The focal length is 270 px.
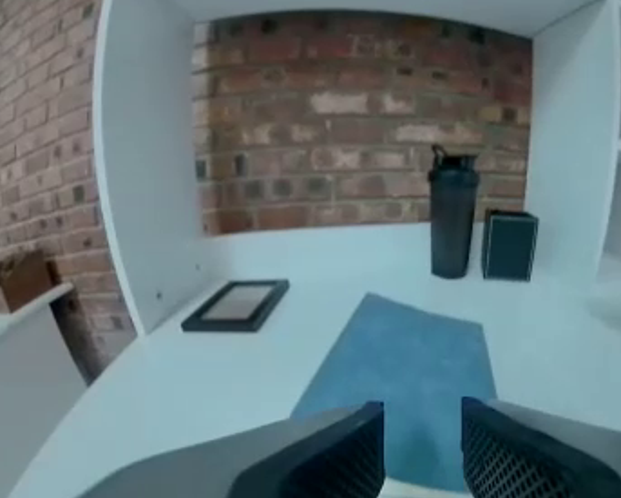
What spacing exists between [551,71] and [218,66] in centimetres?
67.4

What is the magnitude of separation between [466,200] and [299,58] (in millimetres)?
446

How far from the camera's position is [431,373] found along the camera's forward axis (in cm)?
22.8

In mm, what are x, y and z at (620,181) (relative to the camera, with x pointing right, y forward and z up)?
(697, 363, 183)

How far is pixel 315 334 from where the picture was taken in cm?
33.5

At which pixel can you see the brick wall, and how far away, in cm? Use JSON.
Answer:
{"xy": [353, 129], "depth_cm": 55.7}

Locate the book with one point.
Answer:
[402, 354]

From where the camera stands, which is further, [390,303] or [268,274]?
[268,274]

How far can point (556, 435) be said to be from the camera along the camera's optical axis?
0.155 ft

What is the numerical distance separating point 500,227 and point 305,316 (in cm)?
33.7

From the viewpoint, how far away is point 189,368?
1.003 feet

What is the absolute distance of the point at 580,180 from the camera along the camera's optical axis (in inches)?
11.70

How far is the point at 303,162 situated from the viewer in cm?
59.2

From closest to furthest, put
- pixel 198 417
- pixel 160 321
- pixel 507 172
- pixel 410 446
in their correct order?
pixel 410 446 < pixel 198 417 < pixel 160 321 < pixel 507 172

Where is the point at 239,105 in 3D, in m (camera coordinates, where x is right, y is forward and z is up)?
(-0.162, 0.578, 0.298)

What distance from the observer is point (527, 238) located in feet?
1.14

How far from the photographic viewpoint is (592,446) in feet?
0.12

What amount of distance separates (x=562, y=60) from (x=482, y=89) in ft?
0.63

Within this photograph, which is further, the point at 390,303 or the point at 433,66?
the point at 433,66
